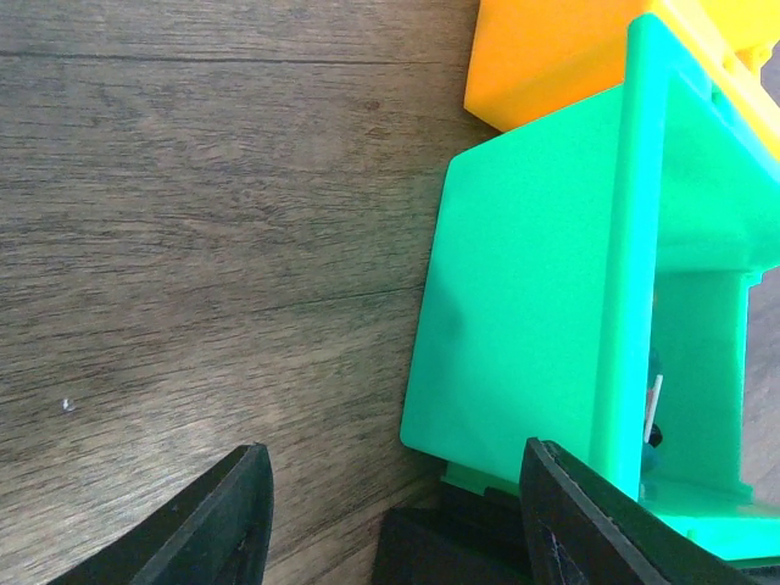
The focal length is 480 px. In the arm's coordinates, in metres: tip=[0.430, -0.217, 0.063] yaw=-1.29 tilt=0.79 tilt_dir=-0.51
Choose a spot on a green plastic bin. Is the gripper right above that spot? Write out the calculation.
Green plastic bin: at (638, 191)
Where the gripper would land: (294, 431)
Offset right in the image: about 0.043 m
Offset up in the image: about 0.056 m
Image right, in the arm's axes = (cos(yaw), sin(yaw)) = (cos(-1.29), sin(-1.29)) = (0.277, -0.961)
Image up, in the arm's axes = (-sin(yaw), cos(yaw)) = (0.961, 0.277)
Move = offset right * image right + offset up * image up = 0.043 * (0.277, -0.961) + 0.056 * (0.961, 0.277) = (0.066, -0.026) m
New position = tip + move = (0.430, -0.217) + (0.066, -0.026) = (0.496, -0.243) m
Distance to move = sqrt(0.066^2 + (-0.026)^2) = 0.071 m
Lined up (within 0.02 m)? 0.071 >= 0.02, so no
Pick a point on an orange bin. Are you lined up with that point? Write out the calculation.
Orange bin: at (542, 55)
Where the gripper would land: (294, 431)
Offset right in the image: about 0.061 m
Offset up in the image: about 0.113 m
Image right, in the arm's axes = (cos(yaw), sin(yaw)) = (cos(-1.29), sin(-1.29)) = (0.277, -0.961)
Image up, in the arm's axes = (-sin(yaw), cos(yaw)) = (0.961, 0.277)
Move = offset right * image right + offset up * image up = 0.061 * (0.277, -0.961) + 0.113 * (0.961, 0.277) = (0.125, -0.027) m
New position = tip + move = (0.430, -0.217) + (0.125, -0.027) = (0.555, -0.244) m
Distance to move = sqrt(0.125^2 + (-0.027)^2) = 0.128 m
Lined up (within 0.02 m)? 0.128 >= 0.02, so no
